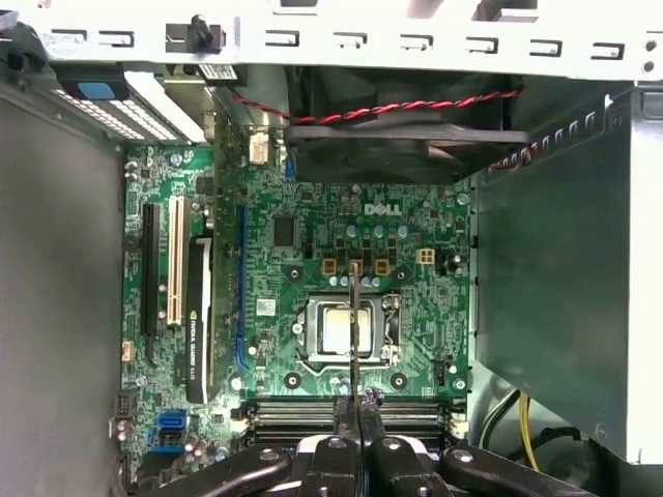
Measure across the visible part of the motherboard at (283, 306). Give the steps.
True size ≈ 24.3 cm
Endpoints: (124, 302), (467, 312)
Apparent size = √((467 − 124)² + (312 − 302)²) = 343 px
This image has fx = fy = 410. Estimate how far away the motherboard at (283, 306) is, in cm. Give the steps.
Distance from the camera = focal length × true size / apparent size = 410 × 24.3 / 343 = 29.0 cm
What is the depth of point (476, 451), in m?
0.11
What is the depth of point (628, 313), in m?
0.15
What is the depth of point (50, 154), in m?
0.21
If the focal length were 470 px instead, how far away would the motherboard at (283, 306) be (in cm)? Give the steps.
Distance from the camera = focal length × true size / apparent size = 470 × 24.3 / 343 = 33.3 cm
